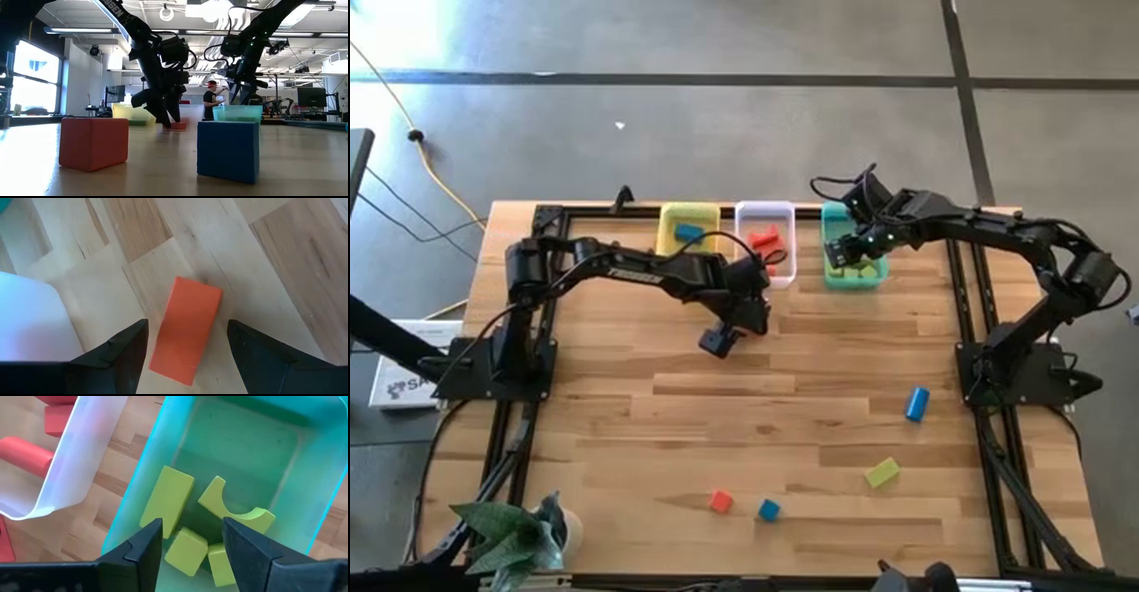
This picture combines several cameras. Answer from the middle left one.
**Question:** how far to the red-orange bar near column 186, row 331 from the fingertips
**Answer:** Estimated at 0.8 cm.

